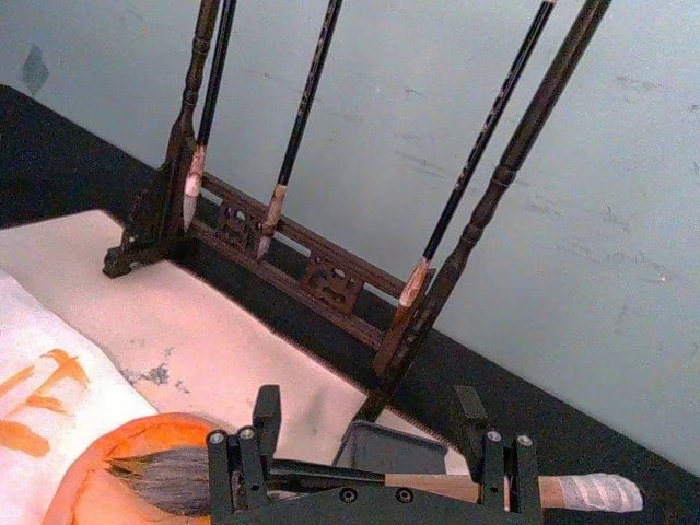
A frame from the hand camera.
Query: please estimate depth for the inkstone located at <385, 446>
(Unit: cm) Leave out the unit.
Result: 25.1
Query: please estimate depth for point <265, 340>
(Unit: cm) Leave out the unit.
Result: 37.1
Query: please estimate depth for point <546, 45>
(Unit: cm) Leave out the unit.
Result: 36.7
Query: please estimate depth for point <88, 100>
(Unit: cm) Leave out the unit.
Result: 65.0
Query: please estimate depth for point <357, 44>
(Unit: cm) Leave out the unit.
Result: 44.2
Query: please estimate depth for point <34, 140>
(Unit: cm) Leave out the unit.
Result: 56.7
